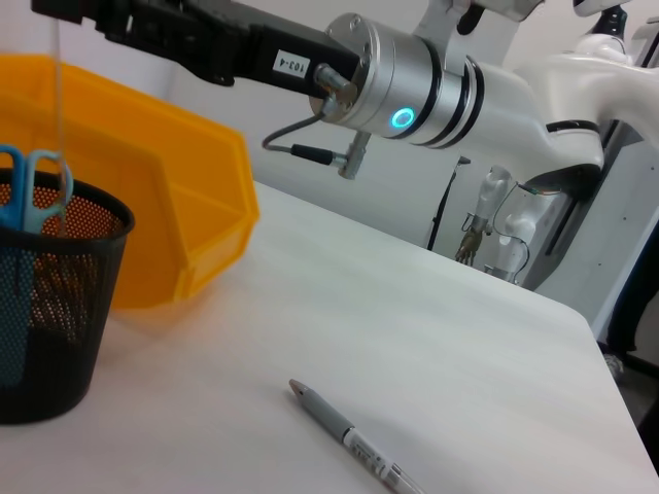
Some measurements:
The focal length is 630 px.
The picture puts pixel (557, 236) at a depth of 201.4 cm.
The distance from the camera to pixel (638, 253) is 200.1 cm.
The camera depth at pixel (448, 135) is 38.3 cm.
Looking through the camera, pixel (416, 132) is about 37.6 cm away.
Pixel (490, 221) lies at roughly 234.0 cm from the camera.
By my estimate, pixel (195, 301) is 48.5 cm from the camera.
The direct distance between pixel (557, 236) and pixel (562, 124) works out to 169.6 cm.
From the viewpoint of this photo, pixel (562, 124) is 42.3 cm away.
